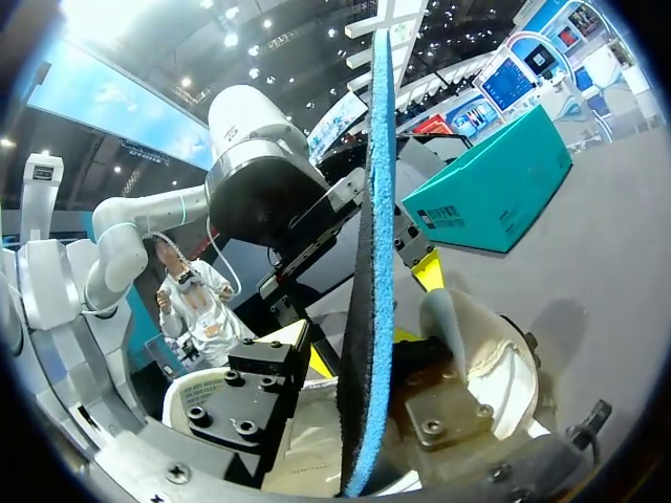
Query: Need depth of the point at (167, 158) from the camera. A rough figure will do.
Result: 412 cm
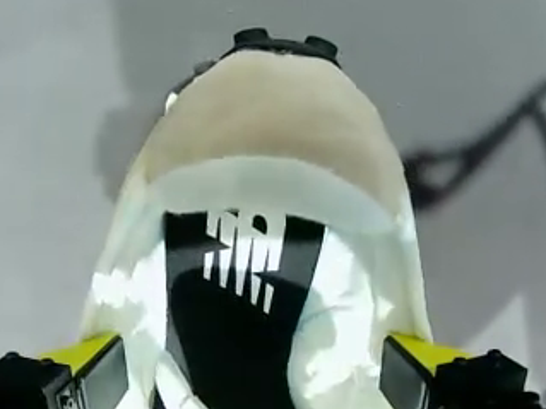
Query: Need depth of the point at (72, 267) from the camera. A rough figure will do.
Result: 18 cm
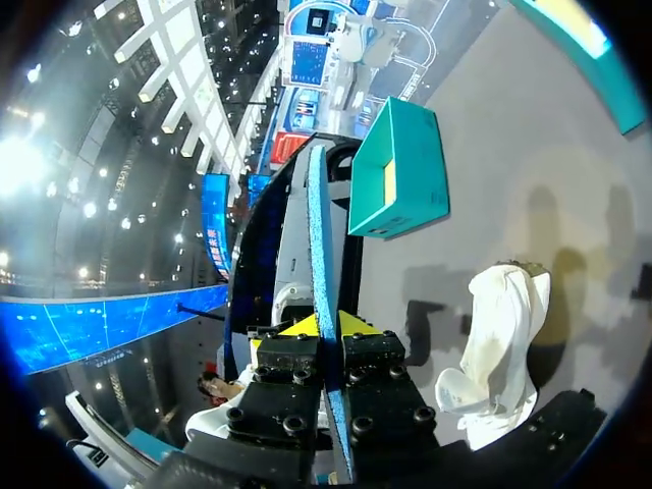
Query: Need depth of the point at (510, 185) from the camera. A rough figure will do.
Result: 25 cm
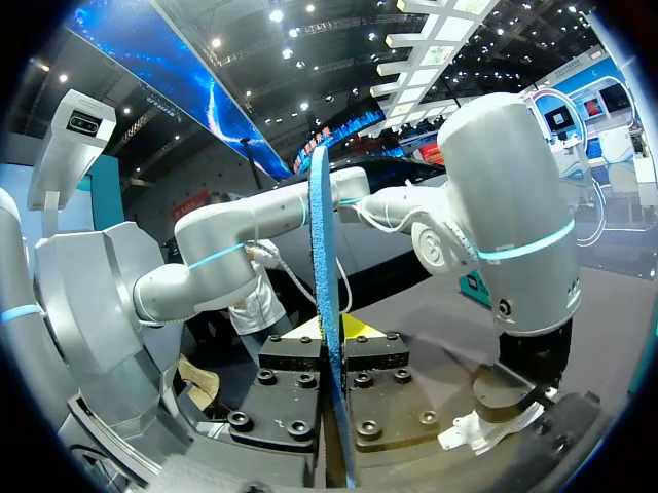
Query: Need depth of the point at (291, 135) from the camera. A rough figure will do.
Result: 650 cm
